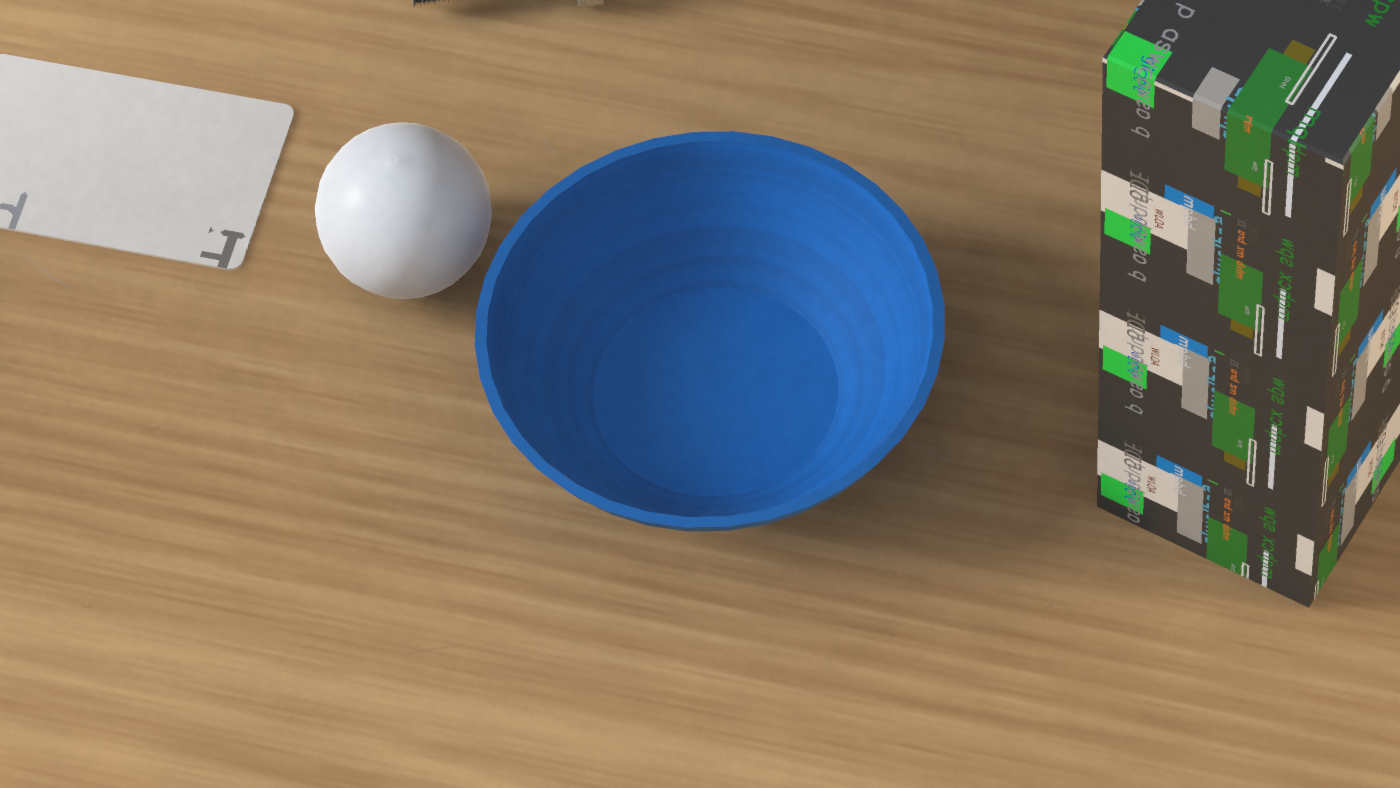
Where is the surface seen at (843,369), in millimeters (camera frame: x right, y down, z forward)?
(37, -6, 1415)

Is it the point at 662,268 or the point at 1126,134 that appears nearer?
the point at 1126,134

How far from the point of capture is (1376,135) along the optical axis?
4.019 feet

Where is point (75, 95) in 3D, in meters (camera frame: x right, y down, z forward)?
(-0.168, -0.080, 1.480)

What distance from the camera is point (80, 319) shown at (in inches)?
56.80

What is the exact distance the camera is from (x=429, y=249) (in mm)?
1409

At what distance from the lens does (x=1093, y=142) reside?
4.773ft

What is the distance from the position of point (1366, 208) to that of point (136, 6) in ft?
1.308

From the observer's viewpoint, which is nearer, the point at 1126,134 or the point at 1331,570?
the point at 1126,134

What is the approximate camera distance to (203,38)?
1.489 meters

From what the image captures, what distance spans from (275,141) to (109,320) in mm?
69

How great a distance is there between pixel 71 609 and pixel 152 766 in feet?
0.168

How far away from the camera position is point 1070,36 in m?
1.474

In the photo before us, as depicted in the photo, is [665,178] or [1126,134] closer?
[1126,134]

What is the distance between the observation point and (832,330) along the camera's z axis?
4.661 feet

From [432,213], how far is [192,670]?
0.132 m

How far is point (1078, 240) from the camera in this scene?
56.64 inches
